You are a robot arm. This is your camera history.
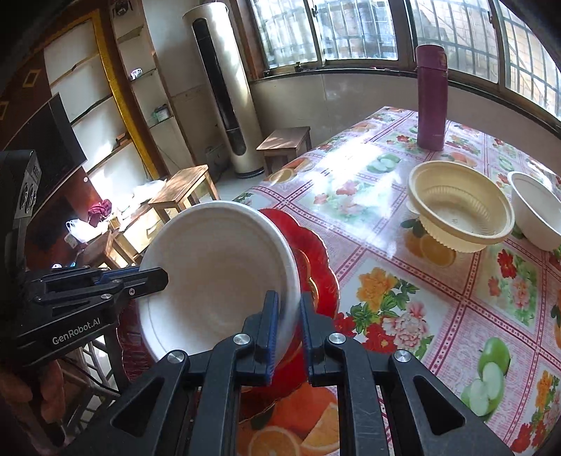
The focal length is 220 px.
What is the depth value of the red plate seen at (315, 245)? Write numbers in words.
One hundred seventy-five millimetres.
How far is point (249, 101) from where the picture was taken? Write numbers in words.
One thousand five hundred thirty-five millimetres.
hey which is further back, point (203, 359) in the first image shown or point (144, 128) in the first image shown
Point (144, 128) in the first image shown.
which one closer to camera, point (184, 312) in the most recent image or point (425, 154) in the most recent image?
Point (184, 312) in the most recent image.
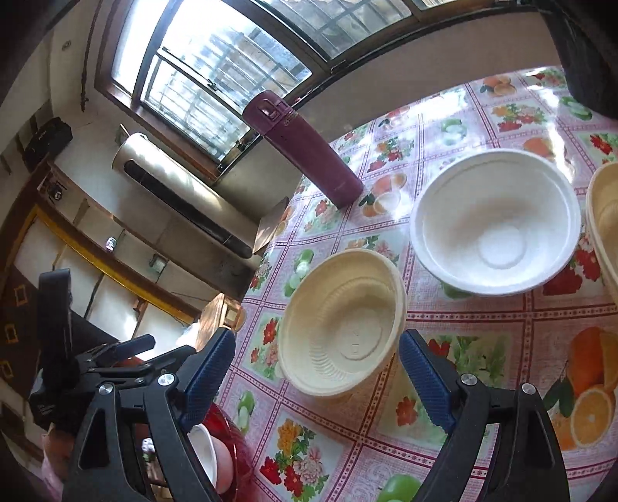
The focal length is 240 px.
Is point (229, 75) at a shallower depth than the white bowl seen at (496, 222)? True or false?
False.
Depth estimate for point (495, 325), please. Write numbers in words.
One hundred forty-two millimetres.
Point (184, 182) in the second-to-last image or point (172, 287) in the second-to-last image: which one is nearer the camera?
Point (172, 287) in the second-to-last image.
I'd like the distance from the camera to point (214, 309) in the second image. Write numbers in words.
One thousand three hundred twenty-two millimetres.
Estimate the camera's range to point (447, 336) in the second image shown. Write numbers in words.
One hundred seventy millimetres.
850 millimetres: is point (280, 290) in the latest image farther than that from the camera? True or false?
False.
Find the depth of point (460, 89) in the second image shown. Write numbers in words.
Three hundred sixteen millimetres.
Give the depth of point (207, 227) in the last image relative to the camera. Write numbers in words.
One thousand seven hundred seventy millimetres.
